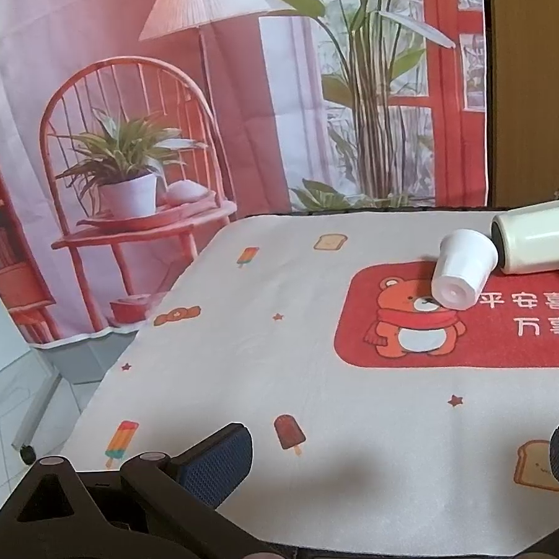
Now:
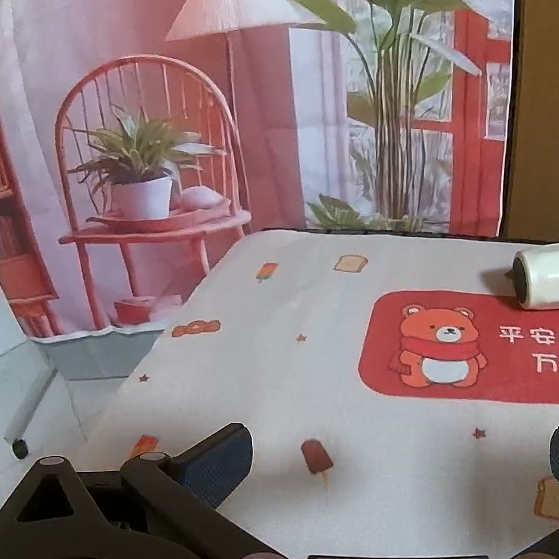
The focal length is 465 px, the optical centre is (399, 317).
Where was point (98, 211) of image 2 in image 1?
[88, 213]
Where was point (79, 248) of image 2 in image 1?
[72, 252]
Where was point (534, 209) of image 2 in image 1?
[520, 178]
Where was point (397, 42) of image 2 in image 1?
[367, 21]
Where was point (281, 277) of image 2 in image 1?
[261, 260]
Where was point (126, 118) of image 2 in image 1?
[107, 120]
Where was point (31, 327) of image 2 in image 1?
[32, 334]
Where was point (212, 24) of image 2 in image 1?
[184, 20]
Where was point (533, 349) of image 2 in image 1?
[515, 313]
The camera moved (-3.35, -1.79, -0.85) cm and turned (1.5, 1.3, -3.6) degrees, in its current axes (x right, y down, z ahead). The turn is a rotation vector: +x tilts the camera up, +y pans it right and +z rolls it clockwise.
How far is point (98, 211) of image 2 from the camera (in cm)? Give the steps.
Match in image 1: (88, 213)
Lens distortion: too large to triangulate
Depth ≈ 77.1 cm
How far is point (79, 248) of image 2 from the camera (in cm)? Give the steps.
Match in image 1: (72, 252)
Lens distortion: too large to triangulate
Depth ≈ 81.1 cm
